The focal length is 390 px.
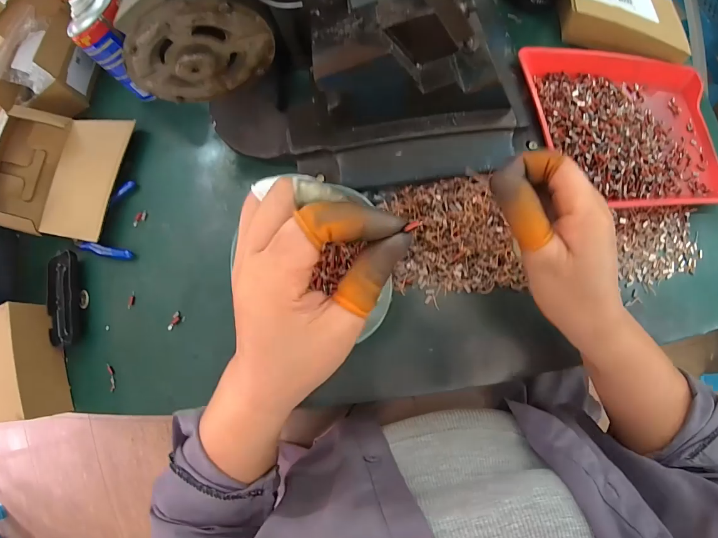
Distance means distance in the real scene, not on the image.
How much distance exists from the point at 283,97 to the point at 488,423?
0.345 meters

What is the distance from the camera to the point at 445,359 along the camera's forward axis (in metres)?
0.421

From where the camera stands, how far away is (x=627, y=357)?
0.644 ft

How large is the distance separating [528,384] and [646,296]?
157mm

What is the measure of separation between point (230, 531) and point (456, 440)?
19.3cm

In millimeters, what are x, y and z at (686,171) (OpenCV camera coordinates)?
(343, -113, 291)

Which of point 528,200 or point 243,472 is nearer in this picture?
point 528,200

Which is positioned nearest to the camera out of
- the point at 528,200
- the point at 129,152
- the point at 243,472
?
the point at 528,200

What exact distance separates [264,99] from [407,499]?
361 millimetres

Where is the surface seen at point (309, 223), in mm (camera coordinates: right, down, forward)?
(-22, -20, 171)

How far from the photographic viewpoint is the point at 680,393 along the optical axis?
20.0 cm

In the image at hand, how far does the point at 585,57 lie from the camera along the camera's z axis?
12.37 inches

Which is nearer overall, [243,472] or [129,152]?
[243,472]

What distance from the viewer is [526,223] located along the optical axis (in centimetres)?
19.2

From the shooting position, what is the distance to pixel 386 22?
0.746 feet

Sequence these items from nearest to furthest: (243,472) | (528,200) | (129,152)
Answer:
1. (528,200)
2. (243,472)
3. (129,152)

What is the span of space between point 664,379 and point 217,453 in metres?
0.314

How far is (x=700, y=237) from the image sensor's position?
28.4 centimetres

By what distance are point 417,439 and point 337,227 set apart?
0.200 meters

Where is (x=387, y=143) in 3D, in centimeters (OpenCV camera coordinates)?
(2.2, -10.6, 31.3)

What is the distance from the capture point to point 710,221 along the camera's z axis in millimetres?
283

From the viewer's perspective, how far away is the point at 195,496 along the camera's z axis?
0.736 feet
